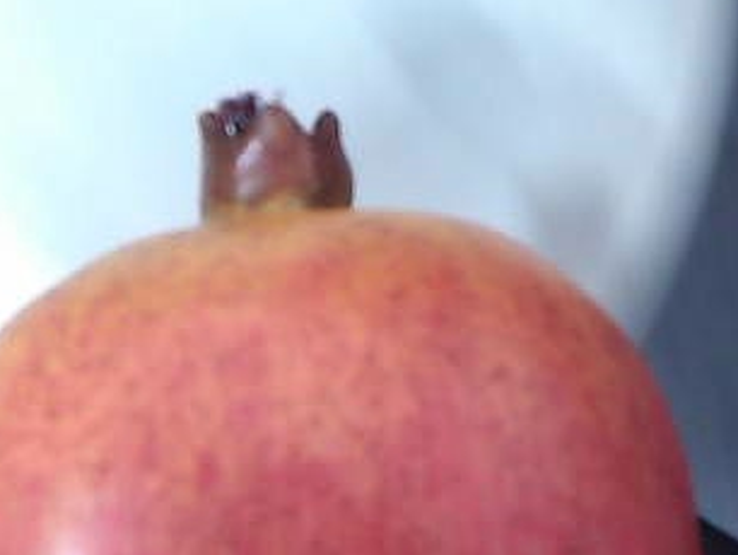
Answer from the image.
Estimate depth: point [8, 174]. (Unit: m) Return JSON.
Answer:
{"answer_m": 0.179}
Is the distance from the camera to point [353, 22] smaller than the distance from the camera to point [206, 430]? Return JSON.
Answer:
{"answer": false}
Compute the depth of point [432, 133] in camera coordinates. (Unit: m) Return JSON.
Answer:
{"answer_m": 0.176}
Depth check: which is nearer the camera, point [290, 269] or point [428, 25]? Return JSON.
Answer:
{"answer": "point [290, 269]"}
Camera distance of point [59, 59] (m)? Return JSON.
Answer:
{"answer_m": 0.178}
